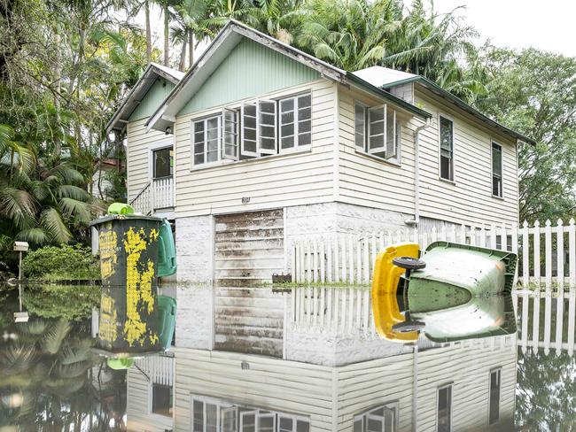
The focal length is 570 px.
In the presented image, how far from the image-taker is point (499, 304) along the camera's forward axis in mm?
7723

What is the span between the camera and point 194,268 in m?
16.5

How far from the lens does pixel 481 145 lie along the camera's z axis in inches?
805

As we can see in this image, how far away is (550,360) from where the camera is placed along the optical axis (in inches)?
136

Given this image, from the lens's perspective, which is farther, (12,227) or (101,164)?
(101,164)

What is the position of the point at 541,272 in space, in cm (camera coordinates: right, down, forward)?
(1148, 254, 2572)

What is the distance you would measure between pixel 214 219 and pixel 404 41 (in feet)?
73.4

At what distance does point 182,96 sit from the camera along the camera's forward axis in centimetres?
1678

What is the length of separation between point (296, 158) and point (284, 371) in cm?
1155

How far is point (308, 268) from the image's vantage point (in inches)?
528

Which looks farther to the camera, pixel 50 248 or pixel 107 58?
pixel 107 58

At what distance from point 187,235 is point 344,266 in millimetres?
5937

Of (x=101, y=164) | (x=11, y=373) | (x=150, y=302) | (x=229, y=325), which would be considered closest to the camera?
(x=11, y=373)

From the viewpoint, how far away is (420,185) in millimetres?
16703

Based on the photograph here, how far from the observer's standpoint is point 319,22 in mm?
32844

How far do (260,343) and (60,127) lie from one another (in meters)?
17.7

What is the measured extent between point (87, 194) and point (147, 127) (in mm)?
4644

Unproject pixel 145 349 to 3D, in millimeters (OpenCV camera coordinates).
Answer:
(-967, 907, 3865)

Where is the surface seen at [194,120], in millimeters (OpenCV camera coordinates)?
(-2785, -2837, 16938)

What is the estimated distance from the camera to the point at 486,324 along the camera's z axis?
17.5 ft

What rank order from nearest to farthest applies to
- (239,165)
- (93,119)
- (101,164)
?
(93,119) → (239,165) → (101,164)

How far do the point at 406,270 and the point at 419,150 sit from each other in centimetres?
871
